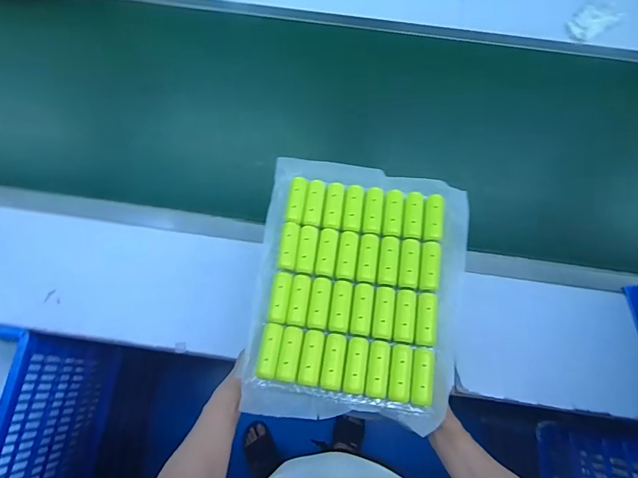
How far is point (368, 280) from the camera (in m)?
0.584
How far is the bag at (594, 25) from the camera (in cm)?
107.7
